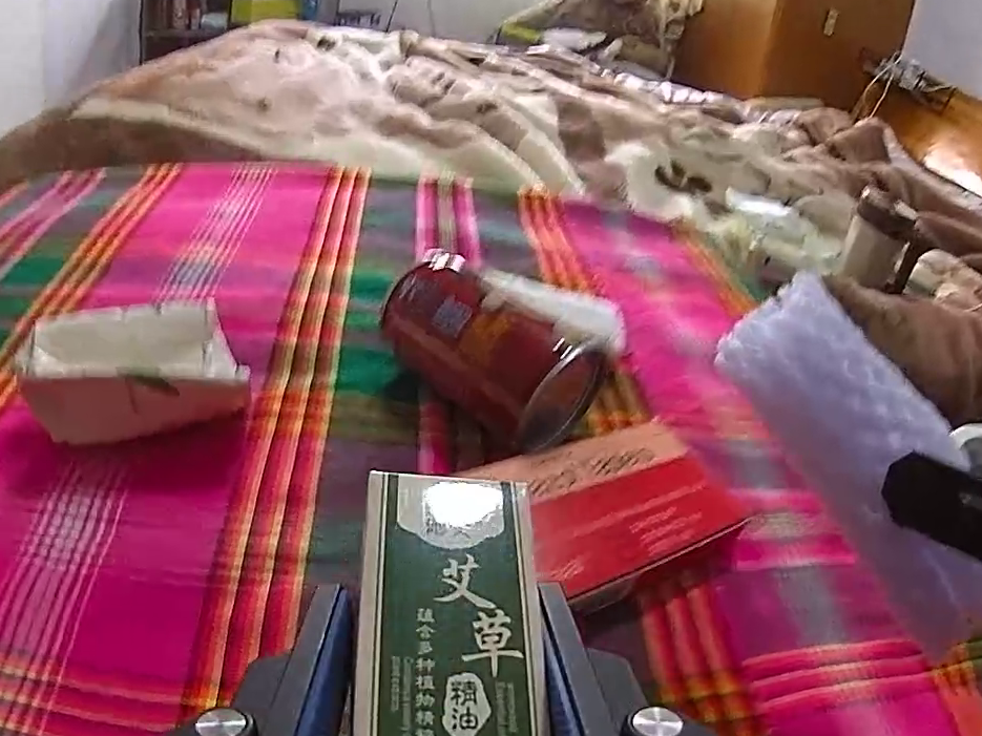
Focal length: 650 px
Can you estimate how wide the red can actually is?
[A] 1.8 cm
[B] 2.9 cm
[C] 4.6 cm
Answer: C
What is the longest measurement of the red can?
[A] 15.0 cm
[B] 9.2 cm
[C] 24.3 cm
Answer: B
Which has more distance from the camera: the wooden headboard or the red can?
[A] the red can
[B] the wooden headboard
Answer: B
